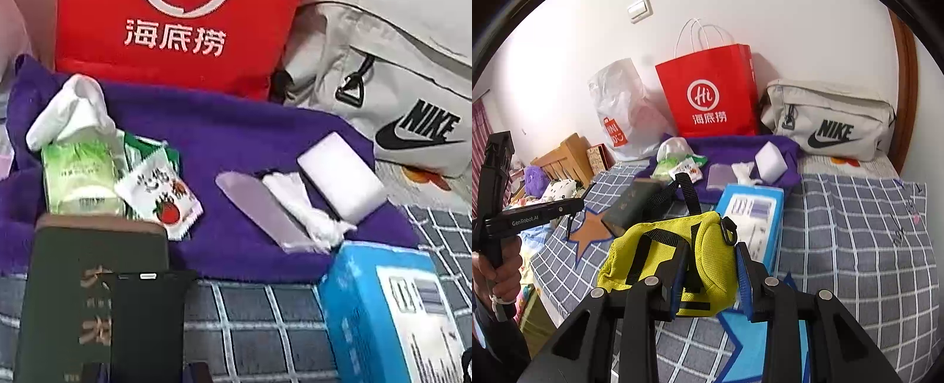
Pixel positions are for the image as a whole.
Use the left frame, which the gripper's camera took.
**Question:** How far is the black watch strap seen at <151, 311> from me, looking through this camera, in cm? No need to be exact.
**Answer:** Roughly 12 cm

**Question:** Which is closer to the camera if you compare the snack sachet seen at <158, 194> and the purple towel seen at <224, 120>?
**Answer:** The snack sachet

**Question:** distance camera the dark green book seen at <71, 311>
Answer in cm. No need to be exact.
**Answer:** Roughly 20 cm

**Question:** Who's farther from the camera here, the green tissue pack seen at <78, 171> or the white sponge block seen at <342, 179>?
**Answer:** The white sponge block

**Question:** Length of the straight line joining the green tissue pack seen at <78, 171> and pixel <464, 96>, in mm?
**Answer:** Roughly 476 mm

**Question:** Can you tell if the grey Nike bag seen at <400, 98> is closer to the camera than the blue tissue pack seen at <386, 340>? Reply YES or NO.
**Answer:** NO

